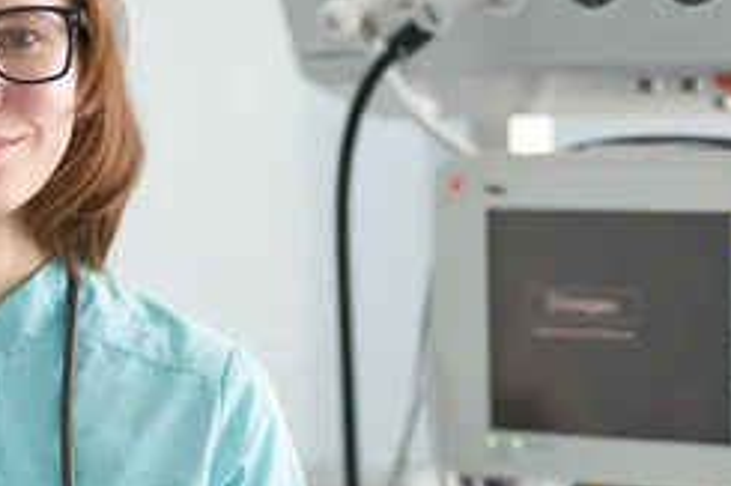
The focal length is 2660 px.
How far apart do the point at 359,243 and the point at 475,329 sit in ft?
4.35

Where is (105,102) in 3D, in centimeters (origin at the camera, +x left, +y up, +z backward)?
(16, 9, -164)

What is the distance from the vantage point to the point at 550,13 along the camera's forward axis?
223cm

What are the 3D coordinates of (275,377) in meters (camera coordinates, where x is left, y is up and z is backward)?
(0.12, -0.18, -3.55)

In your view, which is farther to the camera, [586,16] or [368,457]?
[368,457]

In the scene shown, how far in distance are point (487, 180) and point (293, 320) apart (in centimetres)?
132

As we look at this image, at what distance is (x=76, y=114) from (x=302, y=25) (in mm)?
761

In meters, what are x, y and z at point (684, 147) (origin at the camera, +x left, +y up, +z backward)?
(-0.26, 0.08, -2.22)

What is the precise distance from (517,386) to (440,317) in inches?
3.6

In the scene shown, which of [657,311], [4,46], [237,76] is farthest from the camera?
[237,76]

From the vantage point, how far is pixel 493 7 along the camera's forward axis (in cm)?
226

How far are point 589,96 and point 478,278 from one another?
23cm

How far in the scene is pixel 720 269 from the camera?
2.16 metres

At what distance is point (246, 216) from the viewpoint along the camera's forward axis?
11.4 ft

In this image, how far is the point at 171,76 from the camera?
3.36 m

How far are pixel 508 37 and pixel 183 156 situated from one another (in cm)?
116

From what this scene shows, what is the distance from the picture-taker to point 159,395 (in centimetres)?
163

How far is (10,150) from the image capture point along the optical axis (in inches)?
61.4

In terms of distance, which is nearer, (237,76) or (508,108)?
(508,108)

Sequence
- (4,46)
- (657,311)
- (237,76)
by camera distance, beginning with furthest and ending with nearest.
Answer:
1. (237,76)
2. (657,311)
3. (4,46)

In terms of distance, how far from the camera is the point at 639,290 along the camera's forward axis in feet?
7.24

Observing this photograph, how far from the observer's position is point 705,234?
2170mm

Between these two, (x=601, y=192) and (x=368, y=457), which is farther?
(x=368, y=457)
